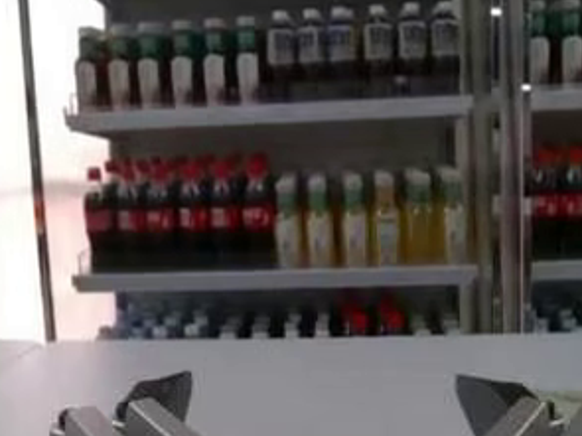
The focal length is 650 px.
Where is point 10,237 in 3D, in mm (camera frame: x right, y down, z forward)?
(-920, 65, 2124)

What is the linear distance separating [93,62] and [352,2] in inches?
25.71

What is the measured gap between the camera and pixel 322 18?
4.602ft

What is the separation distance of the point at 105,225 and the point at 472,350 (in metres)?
1.004

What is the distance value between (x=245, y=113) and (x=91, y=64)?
36.6 centimetres

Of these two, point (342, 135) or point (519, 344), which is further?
point (342, 135)

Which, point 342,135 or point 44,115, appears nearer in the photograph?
point 342,135

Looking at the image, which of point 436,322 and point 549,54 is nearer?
point 549,54

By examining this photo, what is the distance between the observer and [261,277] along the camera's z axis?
1401 mm

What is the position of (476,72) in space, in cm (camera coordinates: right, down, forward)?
(38.1, -30.0, 134.4)

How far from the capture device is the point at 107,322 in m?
1.959

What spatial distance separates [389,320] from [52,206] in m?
1.157

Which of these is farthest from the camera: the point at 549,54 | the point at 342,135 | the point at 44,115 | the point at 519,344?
the point at 44,115

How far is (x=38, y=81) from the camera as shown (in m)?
1.984

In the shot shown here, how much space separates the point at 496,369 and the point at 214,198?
0.918 meters

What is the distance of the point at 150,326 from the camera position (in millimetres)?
1546

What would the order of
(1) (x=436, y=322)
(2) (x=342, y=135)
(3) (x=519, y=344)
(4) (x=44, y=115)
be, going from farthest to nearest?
1. (4) (x=44, y=115)
2. (2) (x=342, y=135)
3. (1) (x=436, y=322)
4. (3) (x=519, y=344)

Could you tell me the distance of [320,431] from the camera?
49.2cm

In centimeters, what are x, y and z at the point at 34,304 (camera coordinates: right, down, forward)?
(-85.1, 28.8, 214.5)

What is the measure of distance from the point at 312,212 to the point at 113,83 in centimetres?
52.3

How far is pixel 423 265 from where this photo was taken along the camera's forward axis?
1.402m

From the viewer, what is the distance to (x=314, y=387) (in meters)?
0.573

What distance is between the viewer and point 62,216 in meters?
2.019
